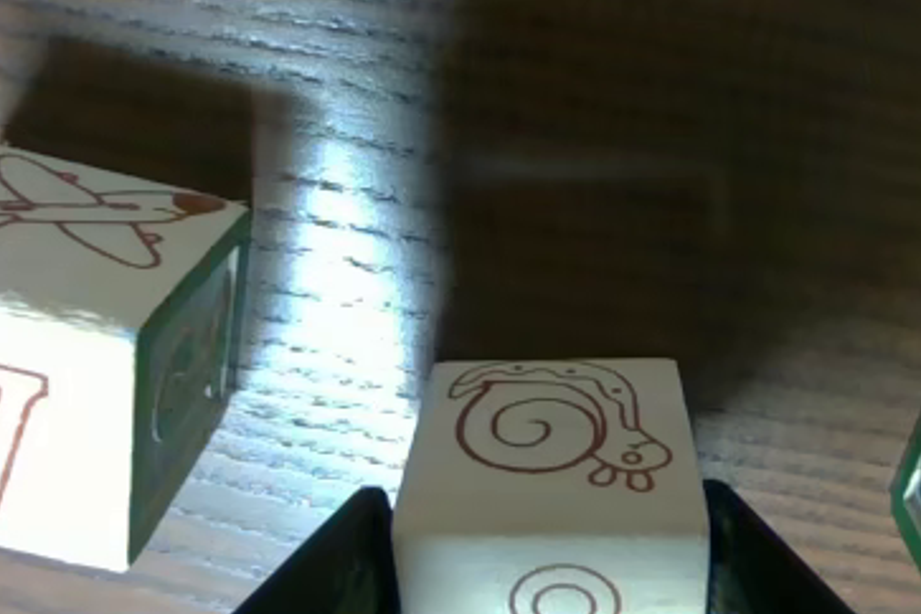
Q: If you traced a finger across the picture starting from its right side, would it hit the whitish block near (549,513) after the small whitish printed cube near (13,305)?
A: no
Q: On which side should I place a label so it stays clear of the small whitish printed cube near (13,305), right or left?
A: right
